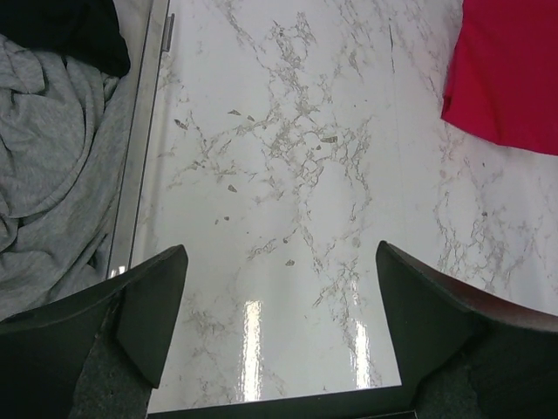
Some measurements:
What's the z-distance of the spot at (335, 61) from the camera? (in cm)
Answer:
Around 47.0 centimetres.
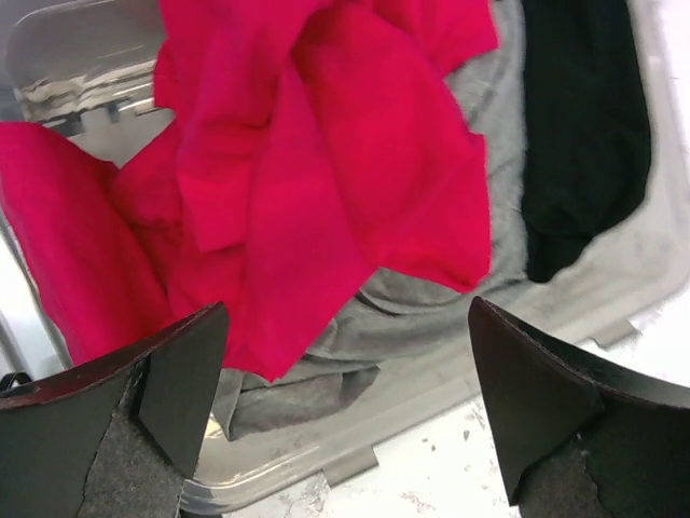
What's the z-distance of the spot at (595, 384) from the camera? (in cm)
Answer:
Around 7.7 centimetres.
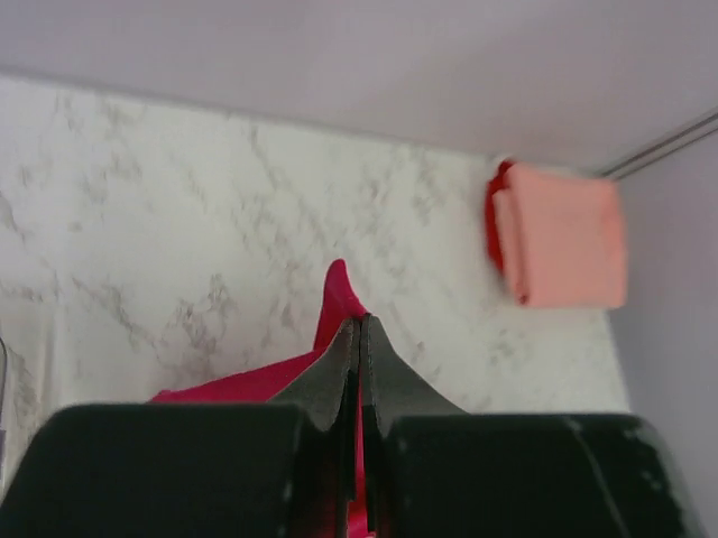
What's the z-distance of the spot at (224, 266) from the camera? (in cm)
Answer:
Around 51.5 centimetres.
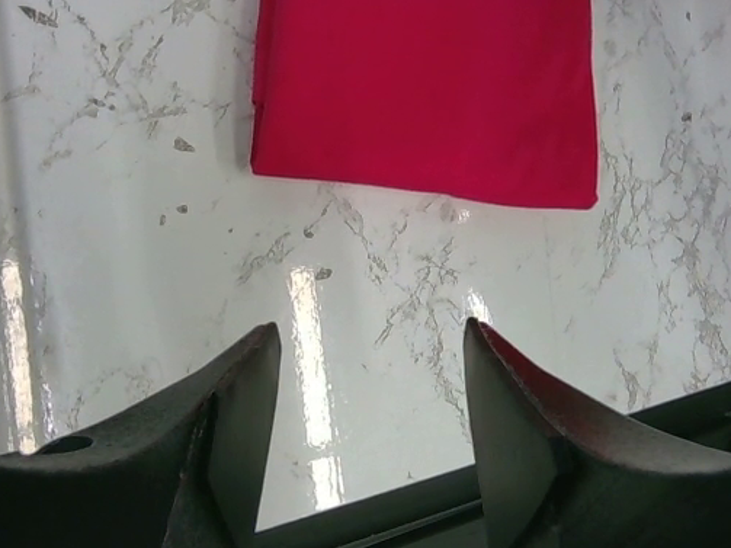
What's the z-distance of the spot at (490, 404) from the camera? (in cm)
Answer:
Around 11.2 centimetres.
